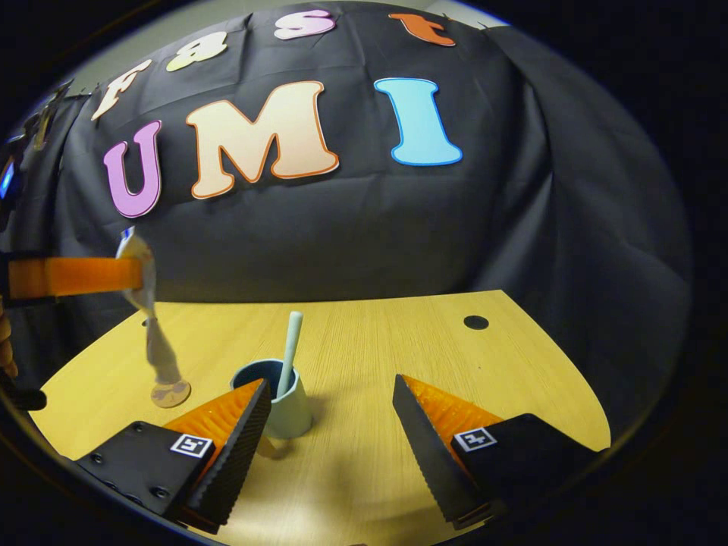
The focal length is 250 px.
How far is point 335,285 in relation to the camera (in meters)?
0.610

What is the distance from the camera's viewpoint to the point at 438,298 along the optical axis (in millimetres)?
595

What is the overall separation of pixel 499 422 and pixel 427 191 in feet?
1.739

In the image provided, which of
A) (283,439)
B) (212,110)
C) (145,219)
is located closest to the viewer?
(283,439)

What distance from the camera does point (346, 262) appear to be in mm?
584

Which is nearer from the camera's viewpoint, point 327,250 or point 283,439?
point 283,439

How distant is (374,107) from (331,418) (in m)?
0.687

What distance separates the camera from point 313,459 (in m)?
0.199

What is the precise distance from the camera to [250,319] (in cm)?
53.8

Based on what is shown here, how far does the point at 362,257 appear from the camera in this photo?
0.579 metres

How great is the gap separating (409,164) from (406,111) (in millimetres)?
158

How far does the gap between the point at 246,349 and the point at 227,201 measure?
40.0 cm

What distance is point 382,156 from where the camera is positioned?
1.597 ft

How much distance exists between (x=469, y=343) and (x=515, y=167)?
0.510 m

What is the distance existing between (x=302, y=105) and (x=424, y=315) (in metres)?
0.620

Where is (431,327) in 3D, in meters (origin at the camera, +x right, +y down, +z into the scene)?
(0.140, 0.124, 0.469)

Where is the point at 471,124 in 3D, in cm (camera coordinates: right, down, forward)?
(28.0, -41.1, 44.8)

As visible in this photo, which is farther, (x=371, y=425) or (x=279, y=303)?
(x=279, y=303)

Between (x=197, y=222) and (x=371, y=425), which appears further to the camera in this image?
(x=197, y=222)

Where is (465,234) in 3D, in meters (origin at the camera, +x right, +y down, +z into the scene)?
(0.252, -0.107, 0.559)

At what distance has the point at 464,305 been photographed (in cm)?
54.5

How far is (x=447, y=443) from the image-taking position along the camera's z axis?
7.1 centimetres

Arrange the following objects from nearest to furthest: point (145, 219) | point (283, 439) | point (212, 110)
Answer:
1. point (283, 439)
2. point (212, 110)
3. point (145, 219)
